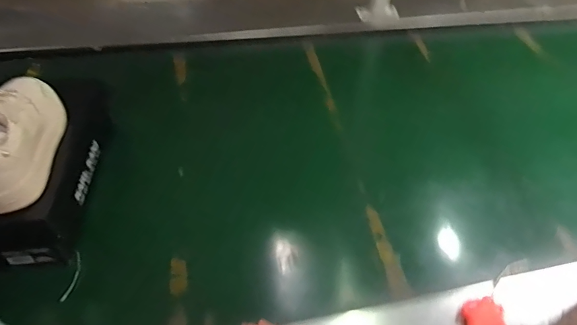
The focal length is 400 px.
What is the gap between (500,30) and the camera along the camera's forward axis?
1057 millimetres

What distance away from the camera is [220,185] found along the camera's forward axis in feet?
2.816

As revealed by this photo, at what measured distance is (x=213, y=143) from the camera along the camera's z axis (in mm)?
877

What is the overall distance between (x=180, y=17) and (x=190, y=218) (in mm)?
558

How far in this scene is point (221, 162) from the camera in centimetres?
87.3

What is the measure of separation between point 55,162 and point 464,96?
34.87 inches

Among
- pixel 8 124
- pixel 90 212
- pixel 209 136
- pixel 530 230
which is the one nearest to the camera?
pixel 8 124

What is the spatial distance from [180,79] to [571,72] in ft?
3.135

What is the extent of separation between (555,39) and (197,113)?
937mm

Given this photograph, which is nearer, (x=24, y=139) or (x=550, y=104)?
(x=24, y=139)

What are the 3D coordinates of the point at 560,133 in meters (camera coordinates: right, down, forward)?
(0.635, -0.067, 0.895)

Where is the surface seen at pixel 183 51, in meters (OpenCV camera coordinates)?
(-0.255, -0.272, 1.008)

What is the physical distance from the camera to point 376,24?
3.542 feet

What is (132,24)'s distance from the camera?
3.449 feet

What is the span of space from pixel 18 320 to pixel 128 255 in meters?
0.168

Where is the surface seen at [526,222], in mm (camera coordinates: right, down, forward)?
(404, 101, 658)

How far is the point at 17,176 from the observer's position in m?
0.536

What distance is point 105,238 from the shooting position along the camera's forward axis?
0.711m

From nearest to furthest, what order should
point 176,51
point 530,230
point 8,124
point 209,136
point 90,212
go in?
point 8,124 → point 530,230 → point 90,212 → point 209,136 → point 176,51

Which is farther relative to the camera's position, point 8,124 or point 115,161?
point 115,161

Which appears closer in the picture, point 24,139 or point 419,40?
point 24,139

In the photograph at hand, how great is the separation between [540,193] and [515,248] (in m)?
0.143

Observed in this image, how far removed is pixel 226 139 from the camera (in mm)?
885
